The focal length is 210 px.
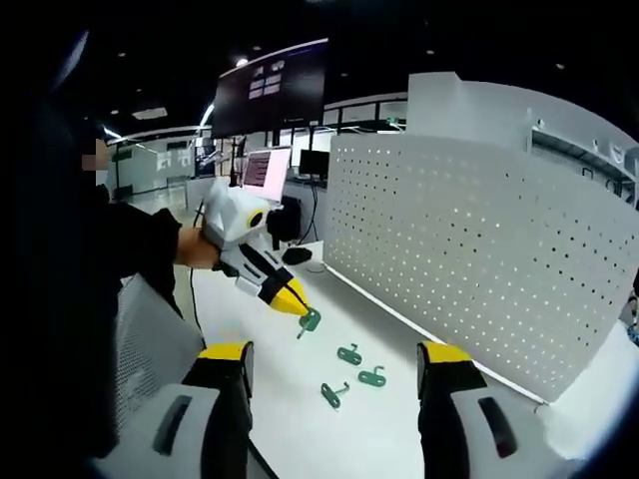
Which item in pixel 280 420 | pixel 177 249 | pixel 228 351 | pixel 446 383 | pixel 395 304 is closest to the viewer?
pixel 446 383

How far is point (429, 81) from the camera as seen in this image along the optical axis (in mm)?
2005

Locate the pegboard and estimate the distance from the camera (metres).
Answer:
[479,269], 0.277 metres

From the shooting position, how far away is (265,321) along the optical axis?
15.41 inches

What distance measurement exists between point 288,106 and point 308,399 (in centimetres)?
79.7

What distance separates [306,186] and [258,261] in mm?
2610

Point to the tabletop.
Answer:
(399, 424)

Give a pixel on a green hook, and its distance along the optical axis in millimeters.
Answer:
[310, 320], 260 millimeters

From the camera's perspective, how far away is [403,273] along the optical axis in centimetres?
40.5

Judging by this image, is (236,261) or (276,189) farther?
(276,189)

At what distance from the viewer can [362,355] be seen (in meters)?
0.332

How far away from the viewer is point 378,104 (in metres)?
3.349

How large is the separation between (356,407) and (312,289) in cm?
31.3

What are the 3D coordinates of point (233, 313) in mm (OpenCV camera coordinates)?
(-208, 148, 399)

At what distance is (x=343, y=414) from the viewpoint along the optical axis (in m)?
0.225

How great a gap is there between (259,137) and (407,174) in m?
4.632

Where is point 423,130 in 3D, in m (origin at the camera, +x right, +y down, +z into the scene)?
(1.235, -1.523, 2.317)

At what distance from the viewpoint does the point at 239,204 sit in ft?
0.718

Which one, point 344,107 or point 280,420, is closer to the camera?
point 280,420

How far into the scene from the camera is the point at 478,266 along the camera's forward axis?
0.278 metres
